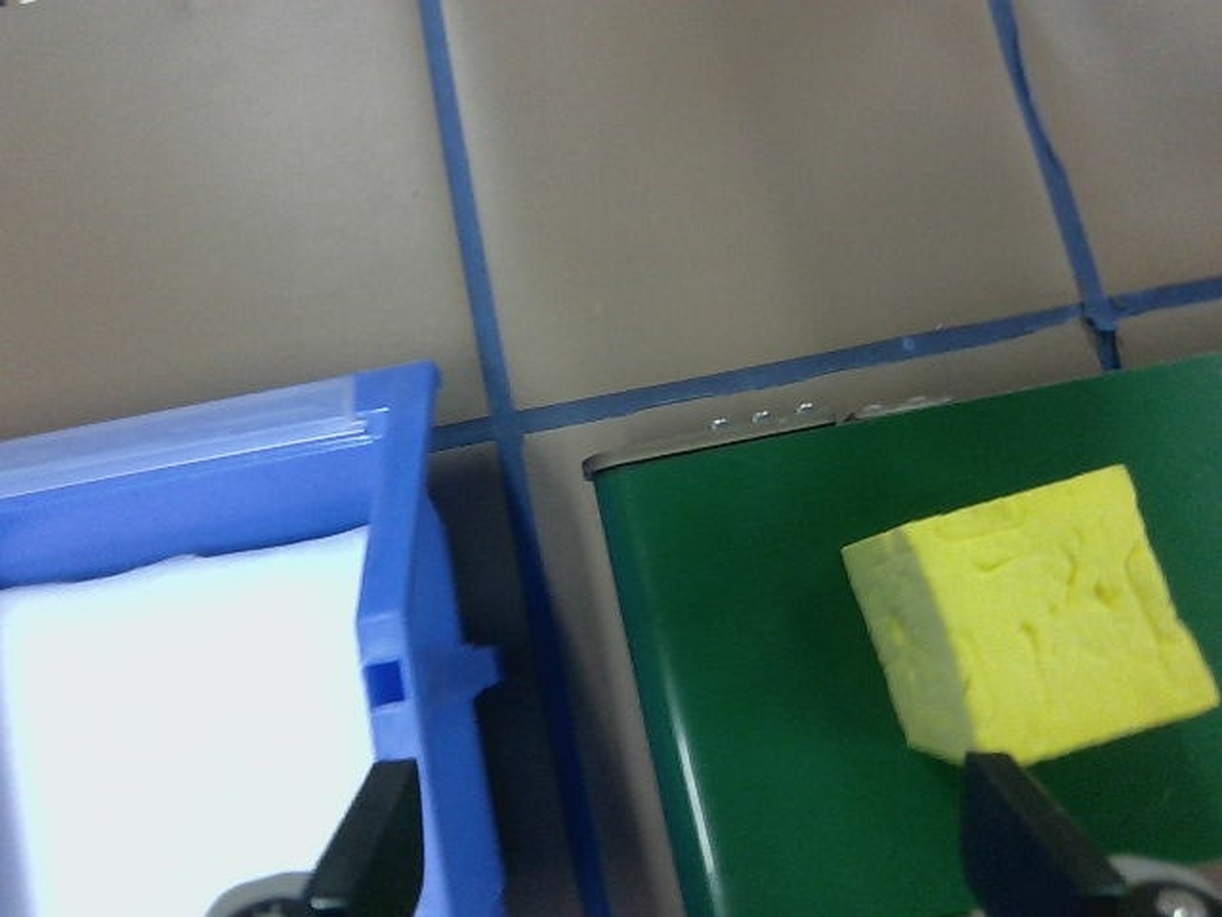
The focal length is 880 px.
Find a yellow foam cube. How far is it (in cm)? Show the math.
Pixel: (1028, 635)
Opposite edges: (884, 668), (1166, 585)
Size in the image = √((1166 - 884)² + (668 - 585)²) = 294 px
Physical size ≈ 7.4 cm
Distance = focal length × physical size / size in the image = 880 × 7.4 / 294 = 22.1 cm
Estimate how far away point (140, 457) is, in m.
0.278
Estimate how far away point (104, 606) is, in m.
0.307
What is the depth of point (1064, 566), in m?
0.219
